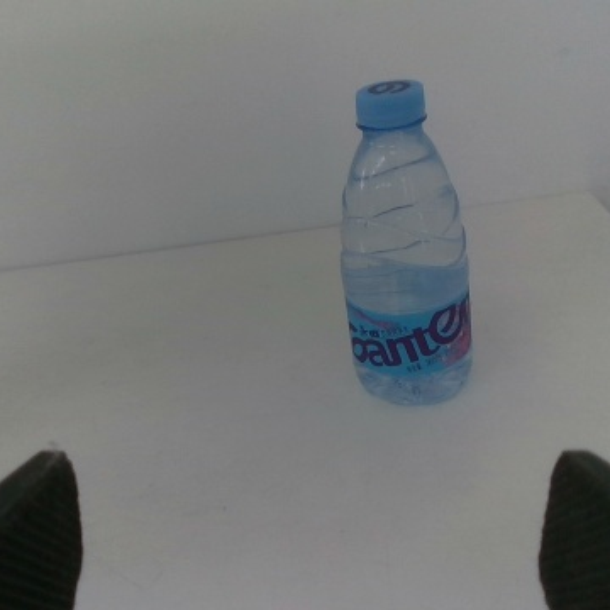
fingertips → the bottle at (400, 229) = 26.4 cm.
